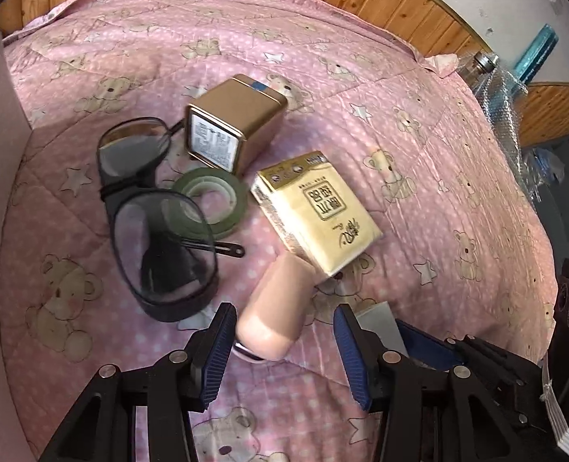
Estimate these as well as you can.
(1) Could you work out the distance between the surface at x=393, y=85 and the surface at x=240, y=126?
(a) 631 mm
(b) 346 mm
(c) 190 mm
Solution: (b)
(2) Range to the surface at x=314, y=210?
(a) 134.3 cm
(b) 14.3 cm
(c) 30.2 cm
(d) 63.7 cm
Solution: (b)
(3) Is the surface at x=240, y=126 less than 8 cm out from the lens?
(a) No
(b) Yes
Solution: (a)
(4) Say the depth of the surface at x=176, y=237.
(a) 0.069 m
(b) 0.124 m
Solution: (b)
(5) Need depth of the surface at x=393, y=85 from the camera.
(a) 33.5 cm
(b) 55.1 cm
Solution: (a)
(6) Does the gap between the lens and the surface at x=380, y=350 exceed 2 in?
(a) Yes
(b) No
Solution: (a)
